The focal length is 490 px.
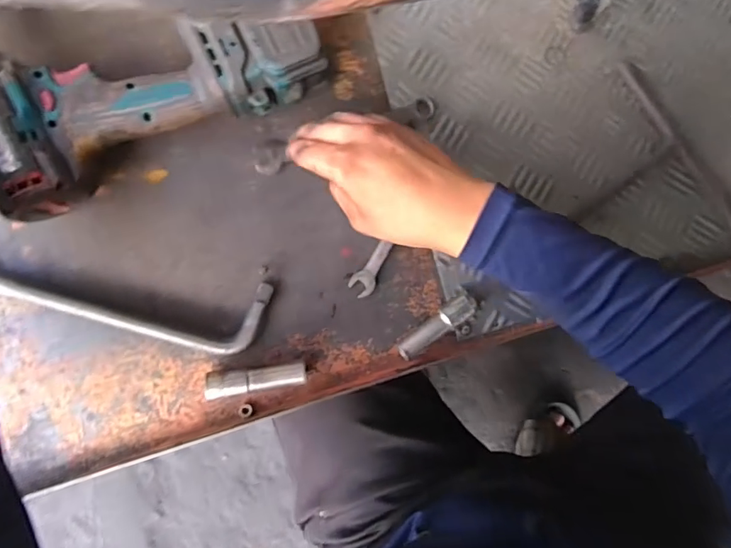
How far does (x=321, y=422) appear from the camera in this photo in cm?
55.0

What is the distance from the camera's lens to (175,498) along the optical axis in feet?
2.65

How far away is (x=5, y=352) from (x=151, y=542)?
1.774ft

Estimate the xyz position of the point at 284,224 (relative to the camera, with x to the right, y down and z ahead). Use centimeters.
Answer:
(-6.7, -4.2, 41.5)

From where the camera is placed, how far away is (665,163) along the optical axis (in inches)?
17.44

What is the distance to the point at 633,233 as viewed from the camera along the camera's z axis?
445mm

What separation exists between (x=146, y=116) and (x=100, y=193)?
8.3cm

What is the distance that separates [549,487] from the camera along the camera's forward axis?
77.7 centimetres

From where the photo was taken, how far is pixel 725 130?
450 millimetres

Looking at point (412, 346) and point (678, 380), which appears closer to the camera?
point (678, 380)

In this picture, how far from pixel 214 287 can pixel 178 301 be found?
3.0cm

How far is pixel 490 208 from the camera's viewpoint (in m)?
0.31

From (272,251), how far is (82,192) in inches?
5.69

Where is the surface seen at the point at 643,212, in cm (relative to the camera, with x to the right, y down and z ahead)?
(25.9, -5.7, 44.5)

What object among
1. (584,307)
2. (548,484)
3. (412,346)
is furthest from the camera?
(548,484)

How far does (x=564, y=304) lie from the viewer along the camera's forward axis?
0.32m

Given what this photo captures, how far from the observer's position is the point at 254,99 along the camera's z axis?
1.194 feet

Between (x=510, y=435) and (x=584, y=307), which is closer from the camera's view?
(x=584, y=307)

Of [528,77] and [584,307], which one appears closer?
[584,307]

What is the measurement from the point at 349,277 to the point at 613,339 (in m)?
0.20

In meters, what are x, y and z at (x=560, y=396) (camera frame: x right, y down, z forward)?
(0.343, 0.212, 0.866)

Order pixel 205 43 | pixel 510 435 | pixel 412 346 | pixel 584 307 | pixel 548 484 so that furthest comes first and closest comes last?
1. pixel 510 435
2. pixel 548 484
3. pixel 412 346
4. pixel 205 43
5. pixel 584 307

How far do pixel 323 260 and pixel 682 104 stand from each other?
1.218 ft
